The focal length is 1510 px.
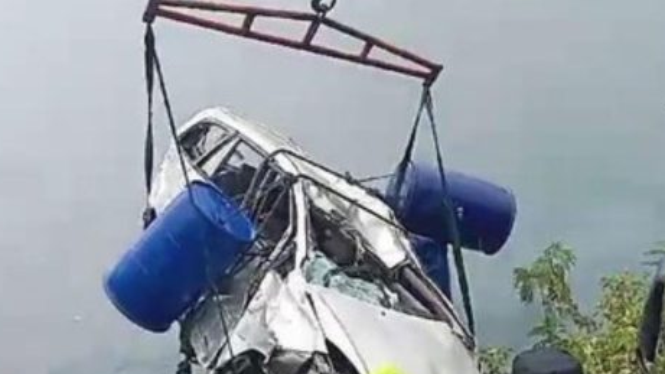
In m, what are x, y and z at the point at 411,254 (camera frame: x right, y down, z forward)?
(0.38, 0.32, 7.21)

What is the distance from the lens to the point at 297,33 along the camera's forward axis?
28.8 feet

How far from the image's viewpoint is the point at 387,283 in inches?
276

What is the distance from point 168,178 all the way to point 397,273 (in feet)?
6.92

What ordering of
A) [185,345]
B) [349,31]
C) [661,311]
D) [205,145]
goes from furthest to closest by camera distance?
[205,145], [185,345], [349,31], [661,311]

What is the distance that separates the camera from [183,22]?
594 cm

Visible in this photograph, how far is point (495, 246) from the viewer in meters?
8.51

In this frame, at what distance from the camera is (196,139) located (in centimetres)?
953

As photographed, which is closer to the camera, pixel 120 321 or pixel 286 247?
pixel 286 247

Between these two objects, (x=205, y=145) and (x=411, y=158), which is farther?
(x=205, y=145)

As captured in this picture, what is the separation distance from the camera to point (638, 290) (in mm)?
7010

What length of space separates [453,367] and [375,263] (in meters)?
1.26

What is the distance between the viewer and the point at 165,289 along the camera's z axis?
23.3 ft

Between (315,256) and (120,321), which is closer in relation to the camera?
(315,256)

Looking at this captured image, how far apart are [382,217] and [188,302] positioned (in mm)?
1077

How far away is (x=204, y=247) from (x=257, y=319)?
58 centimetres

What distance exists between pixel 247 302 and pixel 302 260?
327 mm

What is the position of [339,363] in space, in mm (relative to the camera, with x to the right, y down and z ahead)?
(29, 714, 6113)

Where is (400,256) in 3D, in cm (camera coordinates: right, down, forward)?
(32, 33, 715)

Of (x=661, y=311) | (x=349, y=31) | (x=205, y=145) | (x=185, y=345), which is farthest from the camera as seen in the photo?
(x=205, y=145)

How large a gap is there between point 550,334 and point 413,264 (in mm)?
842

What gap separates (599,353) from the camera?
5.95m

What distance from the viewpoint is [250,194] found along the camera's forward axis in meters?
8.33
